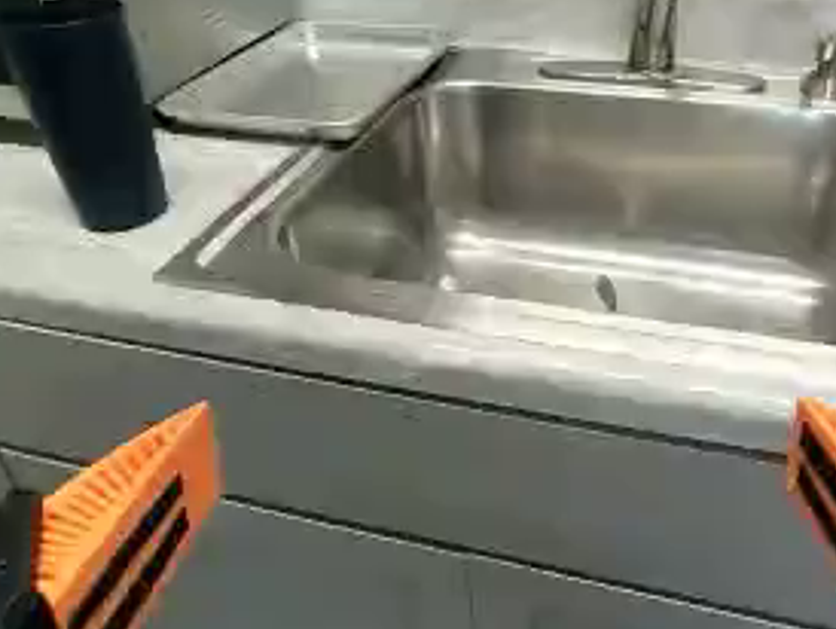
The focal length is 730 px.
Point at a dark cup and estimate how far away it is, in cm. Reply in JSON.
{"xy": [65, 50], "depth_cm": 50.0}
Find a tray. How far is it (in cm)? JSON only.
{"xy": [318, 80], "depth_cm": 85.9}
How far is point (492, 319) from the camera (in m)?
0.49
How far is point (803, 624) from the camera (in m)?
0.51
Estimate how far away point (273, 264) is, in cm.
54.8
